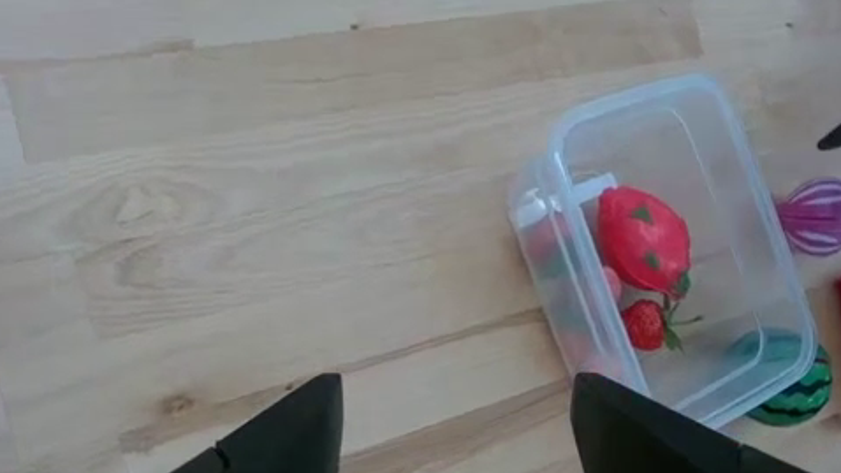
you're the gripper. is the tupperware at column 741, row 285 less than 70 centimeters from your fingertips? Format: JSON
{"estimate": true}
